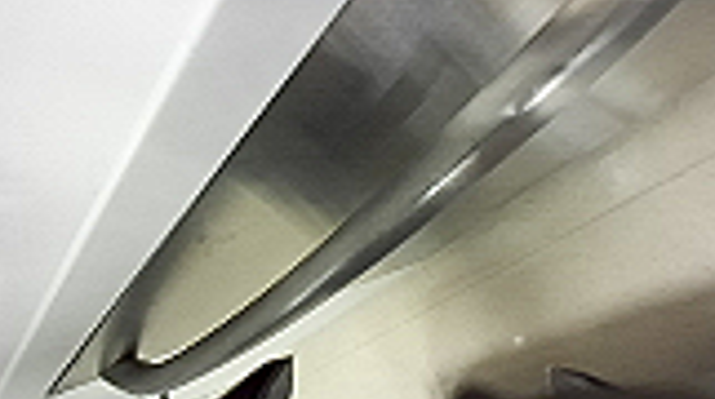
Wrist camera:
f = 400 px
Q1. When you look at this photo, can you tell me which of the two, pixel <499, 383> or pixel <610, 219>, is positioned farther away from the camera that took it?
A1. pixel <499, 383>

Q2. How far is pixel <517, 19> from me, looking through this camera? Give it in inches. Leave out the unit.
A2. 7.0

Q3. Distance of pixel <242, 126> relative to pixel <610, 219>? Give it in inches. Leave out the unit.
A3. 31.9

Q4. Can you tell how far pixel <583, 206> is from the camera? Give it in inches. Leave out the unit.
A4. 31.3

